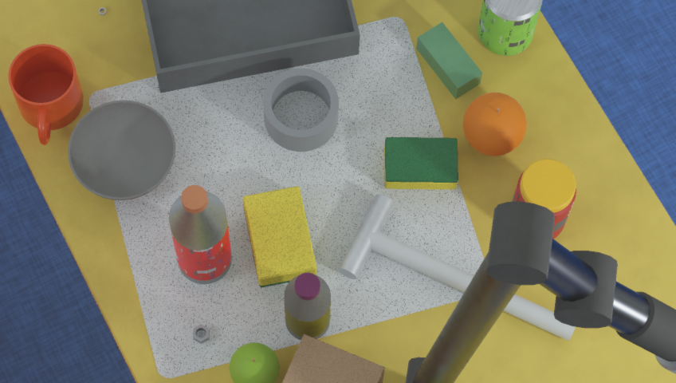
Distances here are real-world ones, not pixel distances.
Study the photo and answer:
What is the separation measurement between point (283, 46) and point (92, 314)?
3.000 ft

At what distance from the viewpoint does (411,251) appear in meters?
2.189

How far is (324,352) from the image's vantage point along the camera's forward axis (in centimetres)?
209.4

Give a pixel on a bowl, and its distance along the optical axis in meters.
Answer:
(121, 150), 2.256 meters

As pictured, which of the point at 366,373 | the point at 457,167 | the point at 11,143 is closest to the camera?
the point at 366,373

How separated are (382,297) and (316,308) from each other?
0.471 feet

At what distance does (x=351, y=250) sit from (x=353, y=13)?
314 millimetres

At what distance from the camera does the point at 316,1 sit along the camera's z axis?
7.674 ft

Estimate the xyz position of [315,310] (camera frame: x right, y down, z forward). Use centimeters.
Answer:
(-2.7, 14.1, 207.6)

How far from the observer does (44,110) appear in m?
2.205

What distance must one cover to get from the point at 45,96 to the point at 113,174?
0.468ft

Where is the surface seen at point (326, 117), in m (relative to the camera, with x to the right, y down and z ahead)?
(-0.015, -0.094, 2.229)

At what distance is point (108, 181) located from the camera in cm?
224.0

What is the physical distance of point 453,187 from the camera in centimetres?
223.7

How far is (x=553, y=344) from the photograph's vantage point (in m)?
2.176

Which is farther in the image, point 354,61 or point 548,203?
point 354,61

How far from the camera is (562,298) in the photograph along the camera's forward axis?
1.608m

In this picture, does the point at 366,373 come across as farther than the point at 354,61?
No
